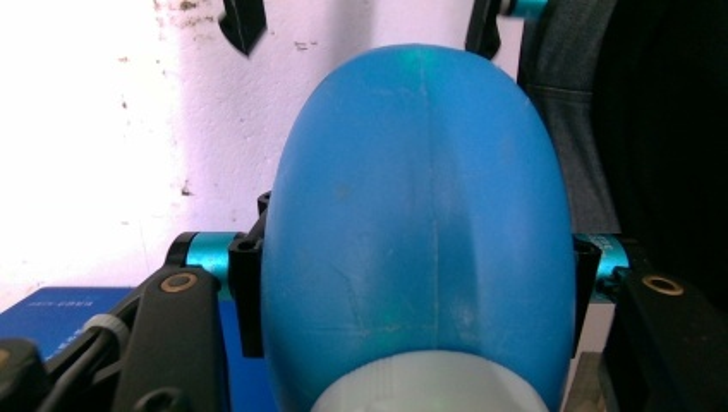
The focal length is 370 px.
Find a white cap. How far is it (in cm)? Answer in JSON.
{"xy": [428, 381], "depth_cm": 5.4}
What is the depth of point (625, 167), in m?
0.346
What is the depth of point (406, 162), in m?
0.068
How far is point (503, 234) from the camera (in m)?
0.065
